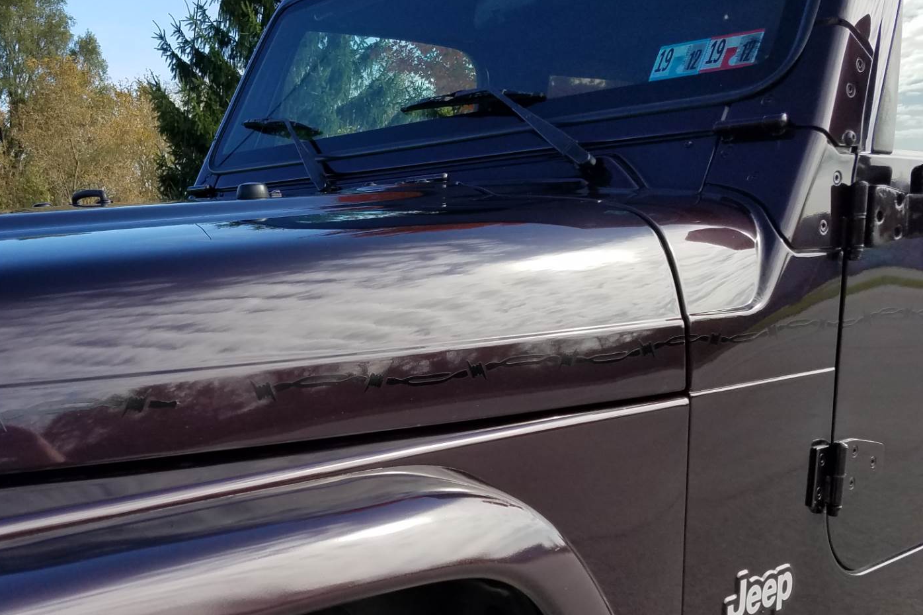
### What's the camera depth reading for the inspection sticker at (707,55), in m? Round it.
About 1.7 m.

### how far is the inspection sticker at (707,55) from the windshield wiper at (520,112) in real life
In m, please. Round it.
About 0.3 m.

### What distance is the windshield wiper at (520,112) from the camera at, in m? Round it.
About 1.8 m.

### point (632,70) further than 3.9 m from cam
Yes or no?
No.

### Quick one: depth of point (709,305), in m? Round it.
About 1.4 m.

